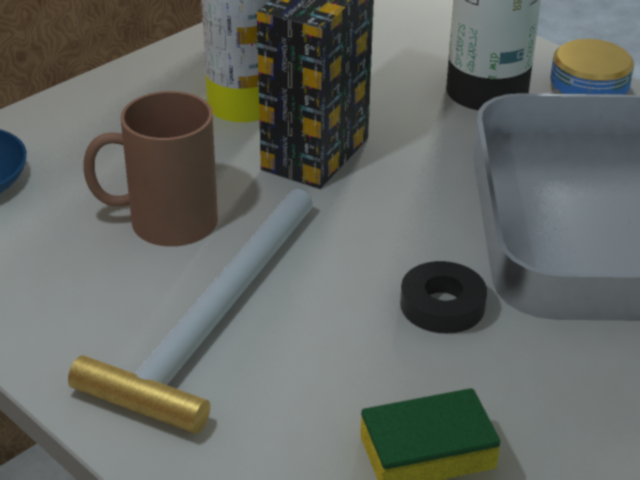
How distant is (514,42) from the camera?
4.078 feet

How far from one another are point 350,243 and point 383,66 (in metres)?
0.319

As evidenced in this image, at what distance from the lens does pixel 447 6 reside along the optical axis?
1.475 metres

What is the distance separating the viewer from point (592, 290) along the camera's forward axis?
1013 millimetres

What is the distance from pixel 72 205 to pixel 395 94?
0.371 m

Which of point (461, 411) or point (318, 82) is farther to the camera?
point (318, 82)

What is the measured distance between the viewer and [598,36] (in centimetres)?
275.5

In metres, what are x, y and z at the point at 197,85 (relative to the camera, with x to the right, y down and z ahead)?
(-0.131, -0.165, 1.326)

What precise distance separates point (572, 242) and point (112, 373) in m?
0.431

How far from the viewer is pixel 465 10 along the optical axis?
123.7cm

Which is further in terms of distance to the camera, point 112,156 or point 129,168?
point 112,156

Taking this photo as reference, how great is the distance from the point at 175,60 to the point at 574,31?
1605 mm

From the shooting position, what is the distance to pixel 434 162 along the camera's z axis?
3.987ft

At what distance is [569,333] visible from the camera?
3.347ft

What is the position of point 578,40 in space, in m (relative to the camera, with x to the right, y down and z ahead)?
(0.279, -0.216, 1.340)

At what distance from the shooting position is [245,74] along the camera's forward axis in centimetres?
123.5

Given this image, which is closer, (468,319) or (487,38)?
(468,319)
